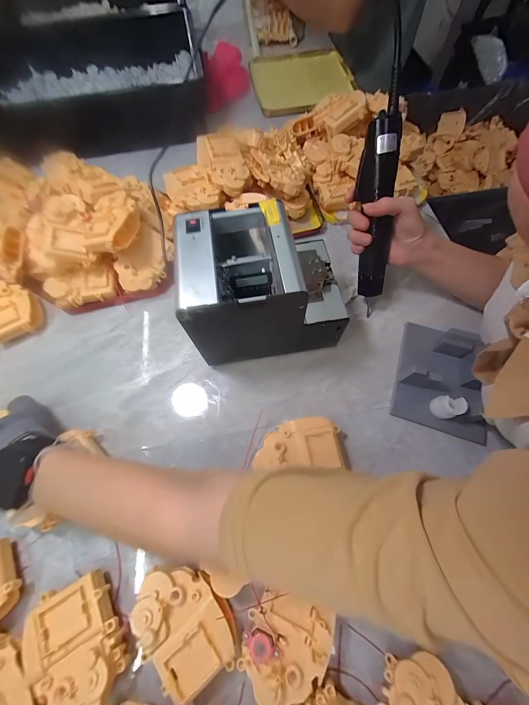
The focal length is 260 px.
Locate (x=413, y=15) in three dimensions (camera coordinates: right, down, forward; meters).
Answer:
(0.436, -0.982, 0.750)

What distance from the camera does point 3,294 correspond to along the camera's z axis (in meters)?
0.39

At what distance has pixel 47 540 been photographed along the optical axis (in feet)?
0.95

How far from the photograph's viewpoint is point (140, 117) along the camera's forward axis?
0.63 meters

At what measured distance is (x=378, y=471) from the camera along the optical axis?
0.30 meters

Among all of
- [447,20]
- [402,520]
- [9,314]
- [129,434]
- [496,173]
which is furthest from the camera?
[447,20]

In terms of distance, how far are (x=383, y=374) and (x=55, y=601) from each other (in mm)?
430

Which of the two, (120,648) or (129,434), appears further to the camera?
(129,434)

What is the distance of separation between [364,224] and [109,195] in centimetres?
36.0

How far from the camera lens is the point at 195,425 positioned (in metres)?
0.33

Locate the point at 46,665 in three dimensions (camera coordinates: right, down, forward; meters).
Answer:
(-0.193, 0.278, 0.228)

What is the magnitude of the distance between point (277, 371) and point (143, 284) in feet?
0.80

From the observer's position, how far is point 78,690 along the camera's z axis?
21.7 centimetres

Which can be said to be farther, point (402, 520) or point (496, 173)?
point (496, 173)

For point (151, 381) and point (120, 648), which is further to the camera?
point (151, 381)

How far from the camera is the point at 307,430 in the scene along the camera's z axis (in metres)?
0.30

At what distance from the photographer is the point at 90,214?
0.38 meters

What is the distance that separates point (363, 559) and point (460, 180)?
0.99m

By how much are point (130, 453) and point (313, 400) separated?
0.800 feet

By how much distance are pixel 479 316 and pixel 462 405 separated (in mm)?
157

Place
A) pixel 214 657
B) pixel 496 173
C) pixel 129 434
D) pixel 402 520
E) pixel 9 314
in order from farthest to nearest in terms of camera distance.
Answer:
pixel 496 173 > pixel 9 314 > pixel 129 434 > pixel 214 657 > pixel 402 520

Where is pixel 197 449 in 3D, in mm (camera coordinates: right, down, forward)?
(-83, 121, 320)

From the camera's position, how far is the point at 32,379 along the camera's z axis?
363 millimetres
